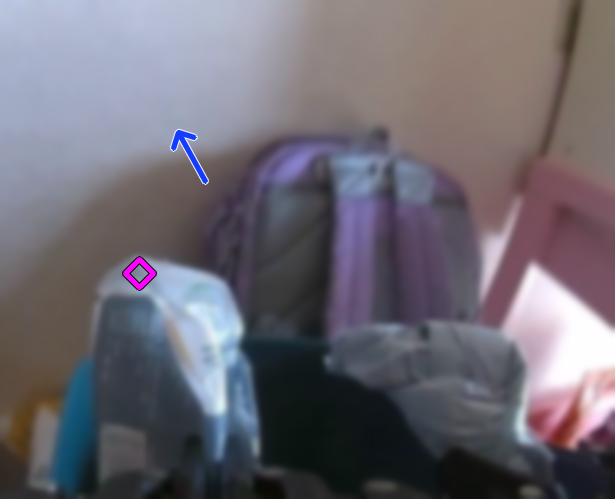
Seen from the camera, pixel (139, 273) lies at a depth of 13 cm.
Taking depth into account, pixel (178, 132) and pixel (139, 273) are 42 cm apart.
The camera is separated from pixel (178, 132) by 52 cm.
